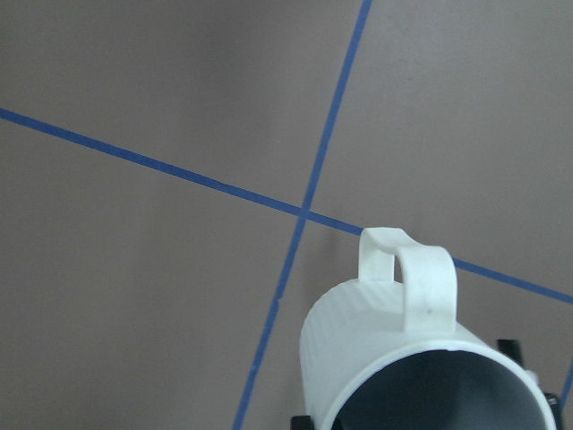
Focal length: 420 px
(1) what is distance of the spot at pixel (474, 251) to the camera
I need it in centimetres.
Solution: Estimated at 50.3 cm.
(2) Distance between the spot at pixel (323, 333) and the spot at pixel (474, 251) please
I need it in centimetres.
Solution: About 37.8 cm apart.
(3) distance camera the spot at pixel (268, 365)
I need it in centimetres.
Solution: Estimated at 47.6 cm.
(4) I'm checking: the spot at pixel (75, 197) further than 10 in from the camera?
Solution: yes
